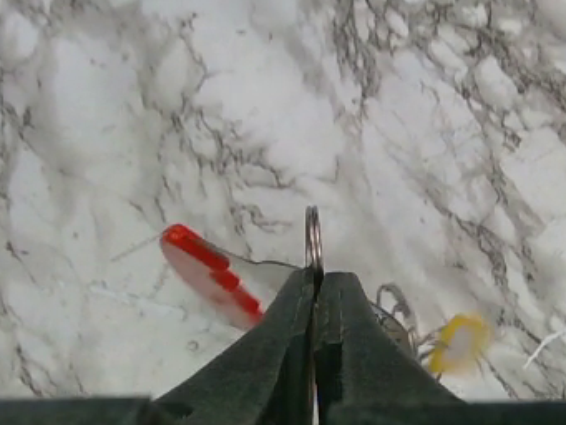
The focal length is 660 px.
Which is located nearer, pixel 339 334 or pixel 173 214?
pixel 339 334

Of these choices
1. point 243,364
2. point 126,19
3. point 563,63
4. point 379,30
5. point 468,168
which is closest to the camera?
point 243,364

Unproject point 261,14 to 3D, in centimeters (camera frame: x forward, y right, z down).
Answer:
(42.9, -1.3, -13.0)

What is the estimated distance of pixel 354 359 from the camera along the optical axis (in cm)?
9.2

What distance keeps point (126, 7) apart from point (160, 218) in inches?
6.47

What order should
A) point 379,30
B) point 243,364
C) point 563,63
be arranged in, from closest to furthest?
point 243,364, point 563,63, point 379,30

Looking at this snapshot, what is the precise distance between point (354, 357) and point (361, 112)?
1.000 ft

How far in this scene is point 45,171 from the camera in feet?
1.280

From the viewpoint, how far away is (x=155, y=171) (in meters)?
0.381

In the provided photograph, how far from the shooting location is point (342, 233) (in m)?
0.350

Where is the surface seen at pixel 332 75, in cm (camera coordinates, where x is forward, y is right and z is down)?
(40.0, 3.1, -8.4)

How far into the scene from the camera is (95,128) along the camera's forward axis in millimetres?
401

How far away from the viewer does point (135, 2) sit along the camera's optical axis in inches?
17.56

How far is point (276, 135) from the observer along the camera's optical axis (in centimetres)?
38.4

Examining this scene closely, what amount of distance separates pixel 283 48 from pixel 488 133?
14.0cm

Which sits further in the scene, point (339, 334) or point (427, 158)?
point (427, 158)

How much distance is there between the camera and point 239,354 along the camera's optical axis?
97 mm

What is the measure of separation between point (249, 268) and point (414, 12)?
0.661 feet

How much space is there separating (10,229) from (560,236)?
298mm

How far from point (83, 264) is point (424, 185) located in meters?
0.188

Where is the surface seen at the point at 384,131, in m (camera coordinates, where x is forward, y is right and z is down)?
(0.377, 0.059, -0.047)

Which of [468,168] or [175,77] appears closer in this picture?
[468,168]

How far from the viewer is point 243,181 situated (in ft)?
1.220
